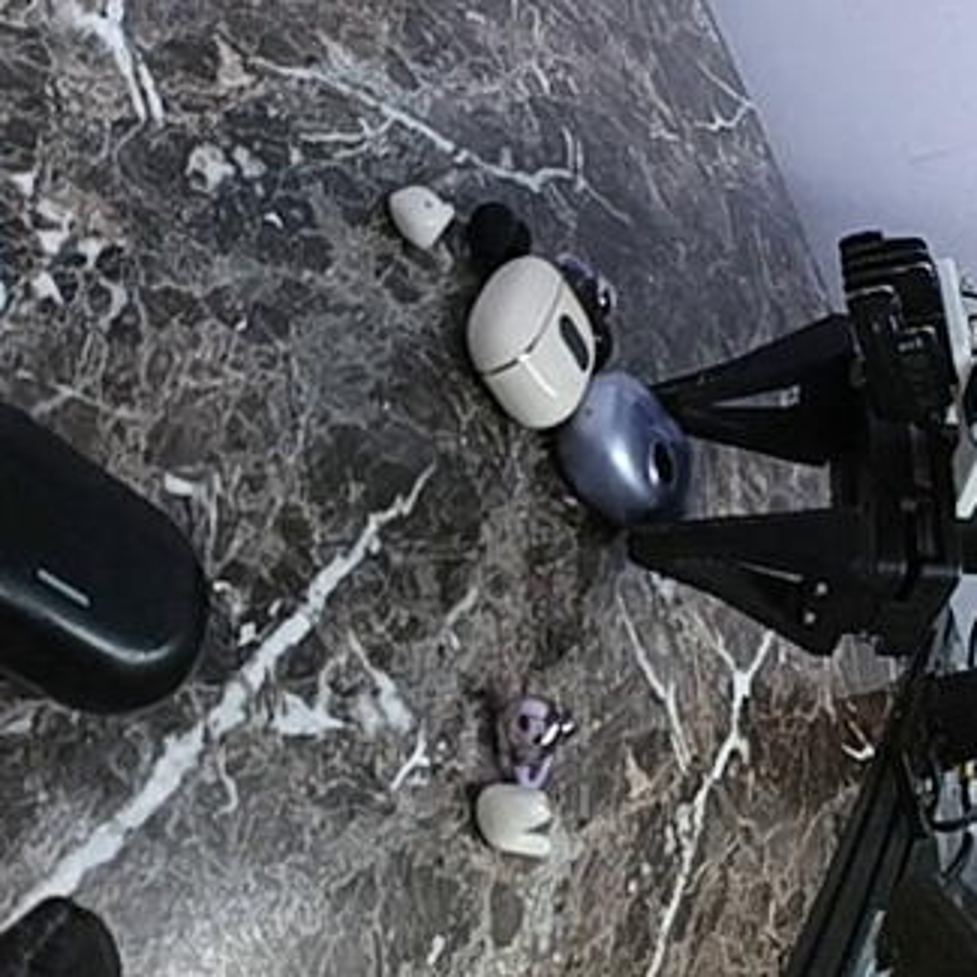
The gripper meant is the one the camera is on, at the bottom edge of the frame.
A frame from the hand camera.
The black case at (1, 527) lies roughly 10 centimetres from the fingertips.
